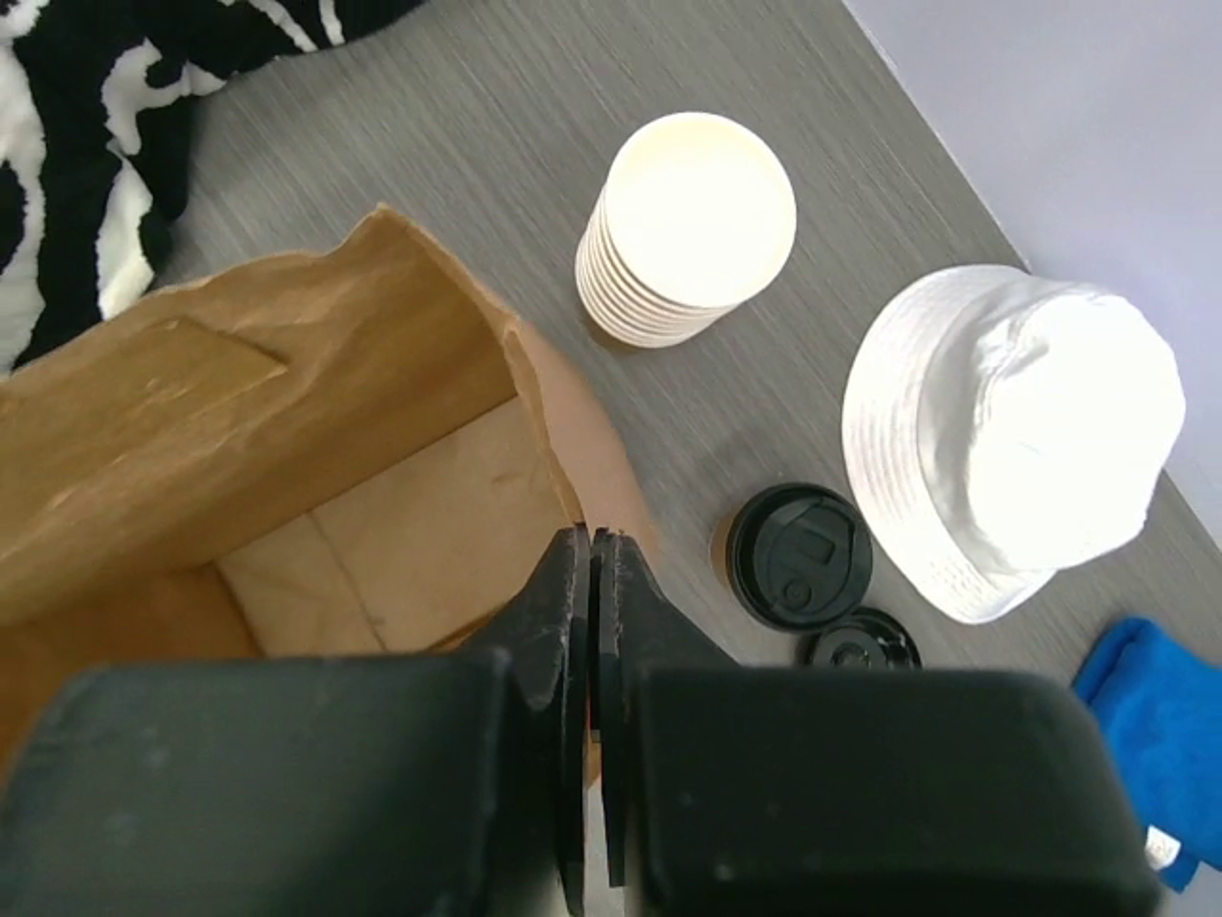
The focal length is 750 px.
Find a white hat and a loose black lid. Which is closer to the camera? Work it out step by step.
White hat: at (1012, 438), depth ≈ 44.7 cm
Loose black lid: at (860, 650), depth ≈ 52.9 cm
Compare the depths: 44.7 < 52.9
Answer: white hat
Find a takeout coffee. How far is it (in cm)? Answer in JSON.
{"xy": [797, 554], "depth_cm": 42.6}
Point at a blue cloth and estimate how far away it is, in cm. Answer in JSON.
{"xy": [1156, 734], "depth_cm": 53.6}
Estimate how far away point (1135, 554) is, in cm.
58.2
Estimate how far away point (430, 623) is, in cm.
46.3
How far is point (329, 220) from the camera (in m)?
0.497
